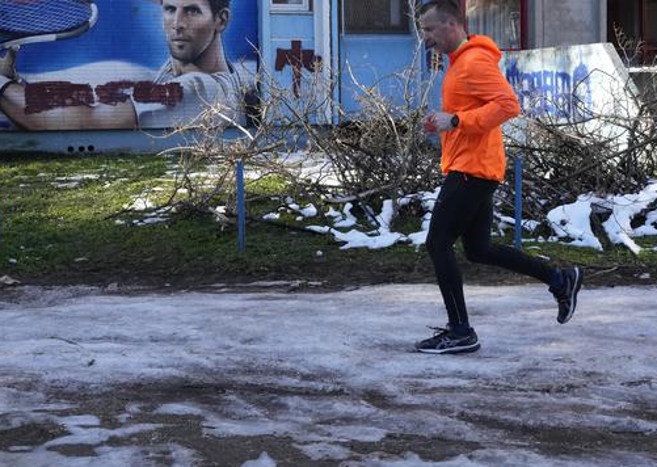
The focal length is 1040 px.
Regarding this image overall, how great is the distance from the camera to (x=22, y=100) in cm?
1913

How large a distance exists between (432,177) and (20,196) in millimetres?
5454

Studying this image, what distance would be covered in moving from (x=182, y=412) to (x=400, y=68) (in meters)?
17.1

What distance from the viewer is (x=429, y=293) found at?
7.78 metres

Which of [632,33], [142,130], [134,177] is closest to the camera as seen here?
[134,177]

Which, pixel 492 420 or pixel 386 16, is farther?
pixel 386 16

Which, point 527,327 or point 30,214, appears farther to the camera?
point 30,214

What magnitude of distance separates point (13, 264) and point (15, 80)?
10.7 m

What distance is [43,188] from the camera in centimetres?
1365

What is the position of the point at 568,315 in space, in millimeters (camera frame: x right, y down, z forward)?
(1390, 474, 6081)

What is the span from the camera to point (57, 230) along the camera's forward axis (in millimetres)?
10482

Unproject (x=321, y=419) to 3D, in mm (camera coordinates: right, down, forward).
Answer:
(-29, 808, 4569)

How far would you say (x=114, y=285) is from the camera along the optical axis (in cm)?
848

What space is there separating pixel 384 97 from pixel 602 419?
6661 millimetres

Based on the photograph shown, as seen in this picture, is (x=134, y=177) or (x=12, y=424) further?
(x=134, y=177)

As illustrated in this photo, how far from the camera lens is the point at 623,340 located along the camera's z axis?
5982 millimetres

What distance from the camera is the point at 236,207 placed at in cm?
1017

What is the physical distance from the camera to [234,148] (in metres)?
10.8

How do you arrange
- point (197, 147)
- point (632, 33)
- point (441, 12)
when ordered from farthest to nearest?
point (632, 33) → point (197, 147) → point (441, 12)

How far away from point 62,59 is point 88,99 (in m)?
0.86

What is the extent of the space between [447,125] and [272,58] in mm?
15511

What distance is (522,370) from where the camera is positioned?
5.33 m

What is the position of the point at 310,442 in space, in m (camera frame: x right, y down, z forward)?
(-0.07, 0.84, 4.22)
